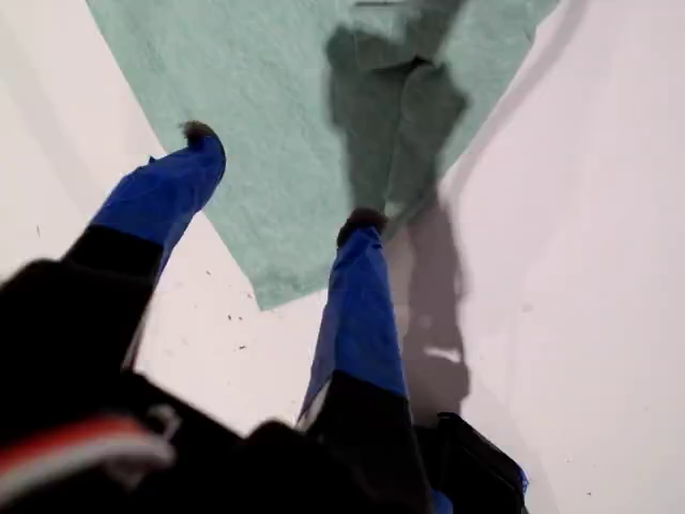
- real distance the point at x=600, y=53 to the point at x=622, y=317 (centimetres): 13
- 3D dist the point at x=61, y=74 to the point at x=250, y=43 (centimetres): 12
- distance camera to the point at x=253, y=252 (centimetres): 32
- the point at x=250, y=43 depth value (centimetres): 27
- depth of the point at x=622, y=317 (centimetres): 27
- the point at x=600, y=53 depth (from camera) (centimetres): 23
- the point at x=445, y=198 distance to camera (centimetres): 27
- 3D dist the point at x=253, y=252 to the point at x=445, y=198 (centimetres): 12
